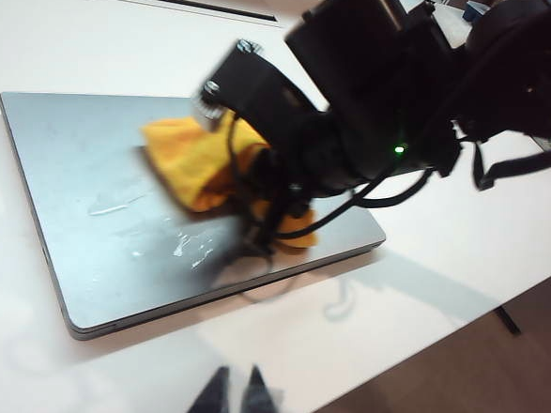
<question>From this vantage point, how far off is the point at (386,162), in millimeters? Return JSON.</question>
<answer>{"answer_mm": 266}</answer>
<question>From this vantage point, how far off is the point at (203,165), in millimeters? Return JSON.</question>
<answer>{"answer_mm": 368}</answer>
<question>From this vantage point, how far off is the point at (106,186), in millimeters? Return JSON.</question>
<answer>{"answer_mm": 351}</answer>
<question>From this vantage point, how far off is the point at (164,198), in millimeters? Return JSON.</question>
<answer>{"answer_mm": 368}</answer>
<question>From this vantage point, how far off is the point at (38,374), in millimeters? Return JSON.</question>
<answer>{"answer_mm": 264}</answer>
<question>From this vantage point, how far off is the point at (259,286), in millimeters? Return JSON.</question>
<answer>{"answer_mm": 375}</answer>
